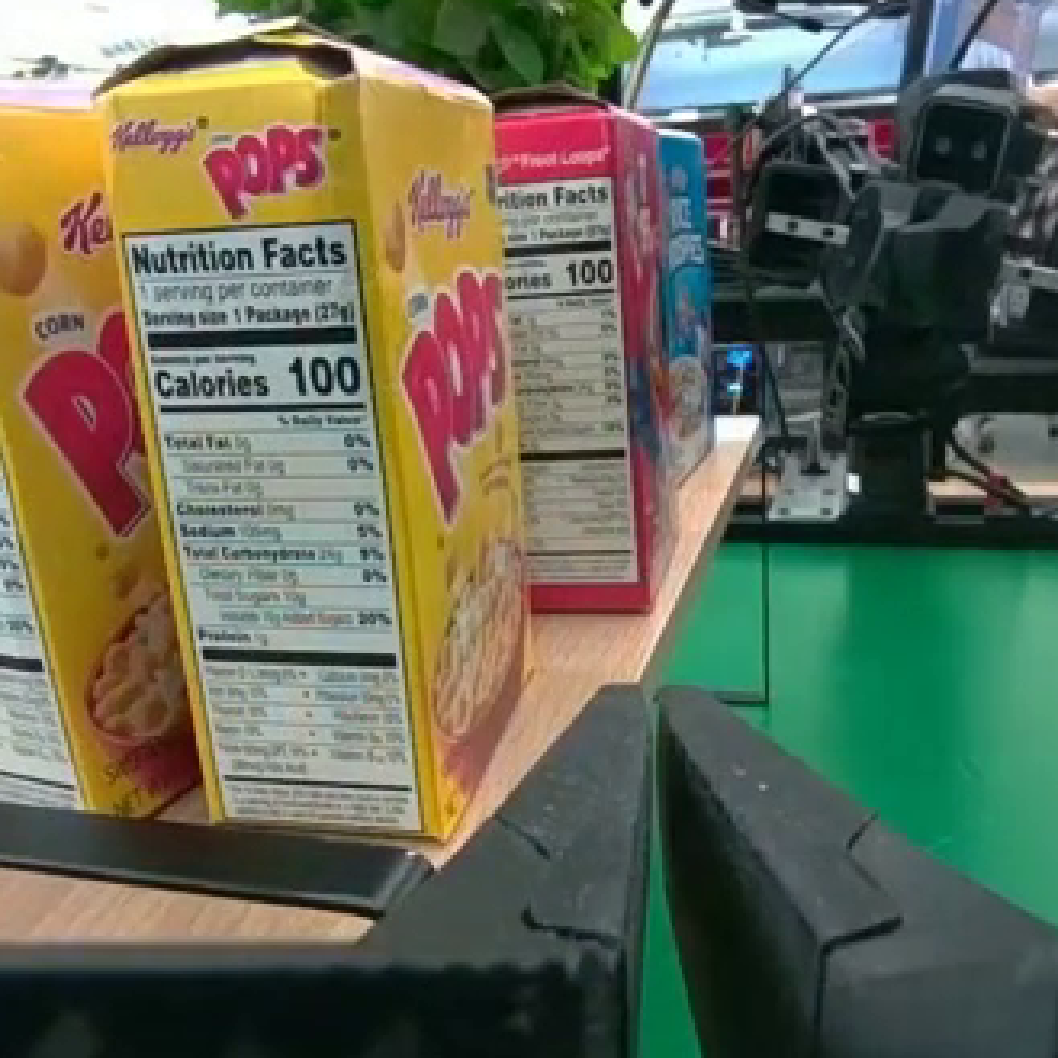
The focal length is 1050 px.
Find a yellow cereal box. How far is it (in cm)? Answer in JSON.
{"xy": [300, 155], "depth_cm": 13.8}
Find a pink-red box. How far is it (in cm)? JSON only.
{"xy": [580, 149], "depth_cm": 23.0}
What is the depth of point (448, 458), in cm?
17.3
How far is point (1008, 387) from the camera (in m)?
1.064
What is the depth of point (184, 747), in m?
0.189
